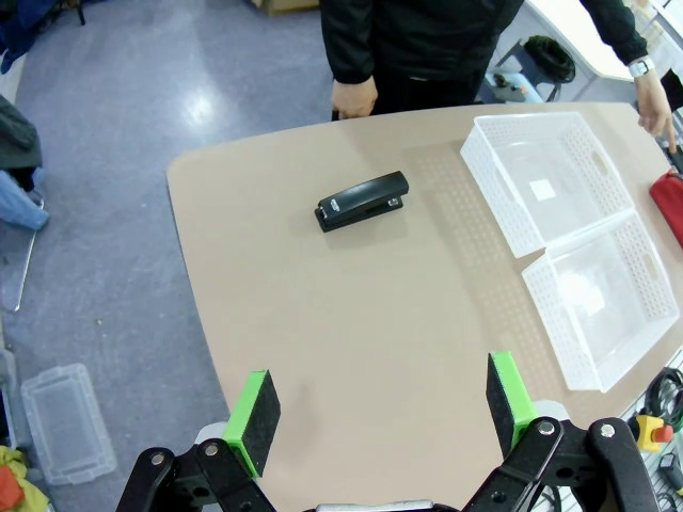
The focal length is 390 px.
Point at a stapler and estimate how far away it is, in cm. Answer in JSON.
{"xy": [361, 201], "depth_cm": 45.8}
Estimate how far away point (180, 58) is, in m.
1.678
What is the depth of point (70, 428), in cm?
100.3
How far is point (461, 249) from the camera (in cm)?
52.0
